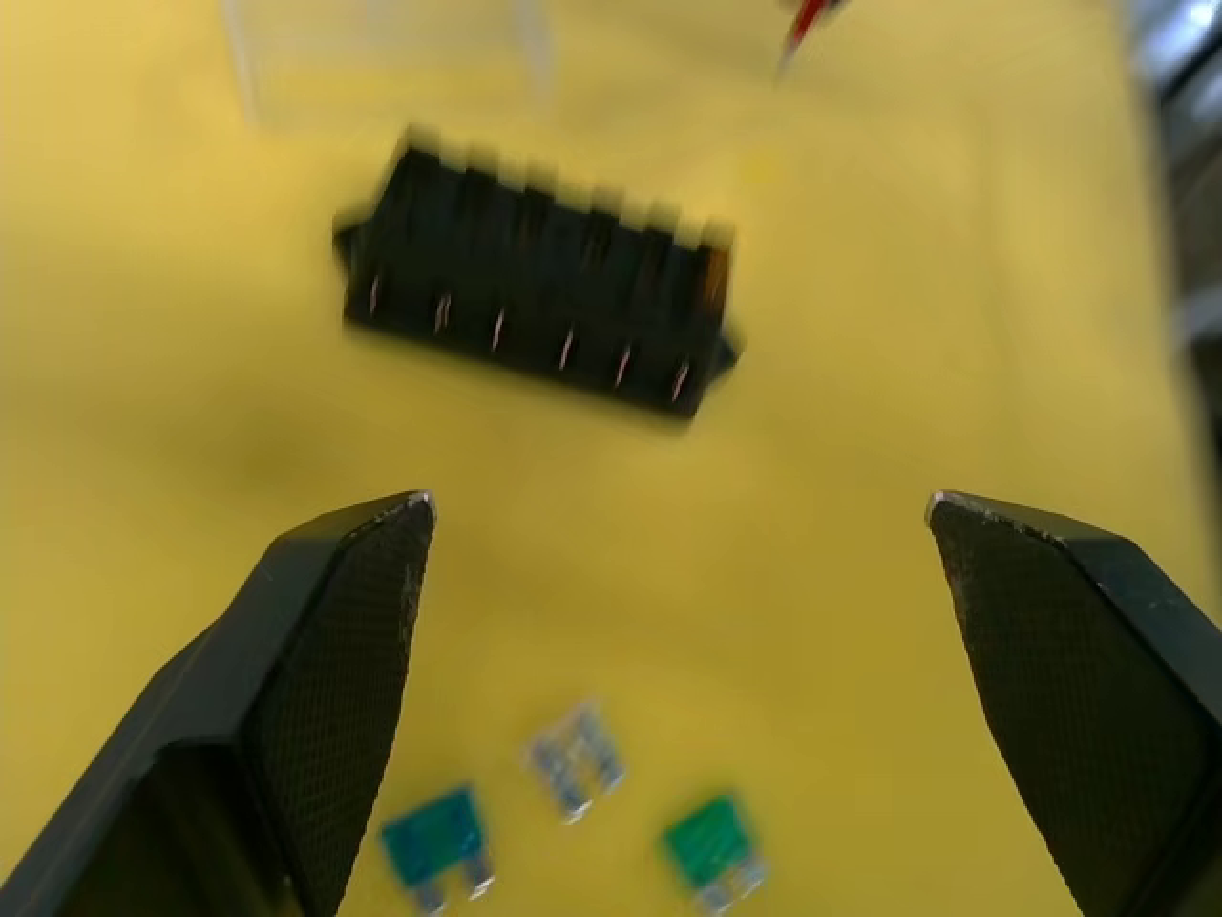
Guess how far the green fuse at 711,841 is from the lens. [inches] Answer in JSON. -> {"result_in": 5.9}
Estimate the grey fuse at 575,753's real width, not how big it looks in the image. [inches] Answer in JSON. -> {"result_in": 0.6}
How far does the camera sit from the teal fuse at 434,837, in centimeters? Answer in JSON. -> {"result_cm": 13.9}
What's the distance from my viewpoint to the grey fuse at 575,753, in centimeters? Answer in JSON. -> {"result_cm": 15.2}
